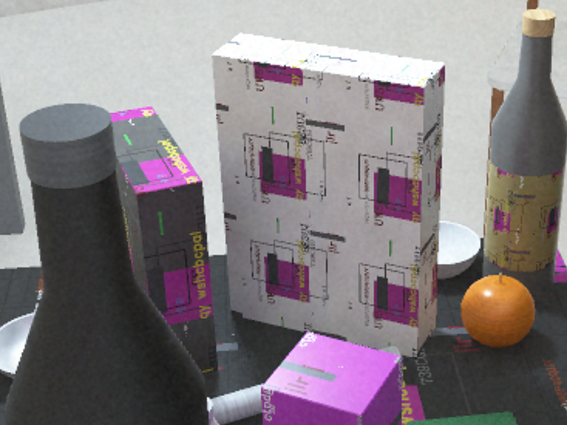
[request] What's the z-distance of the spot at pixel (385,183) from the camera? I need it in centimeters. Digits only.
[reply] 103.7
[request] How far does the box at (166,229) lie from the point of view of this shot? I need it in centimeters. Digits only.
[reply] 102.2
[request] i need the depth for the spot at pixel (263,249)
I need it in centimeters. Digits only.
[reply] 113.5
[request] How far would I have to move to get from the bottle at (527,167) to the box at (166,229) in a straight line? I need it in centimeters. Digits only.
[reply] 35.7
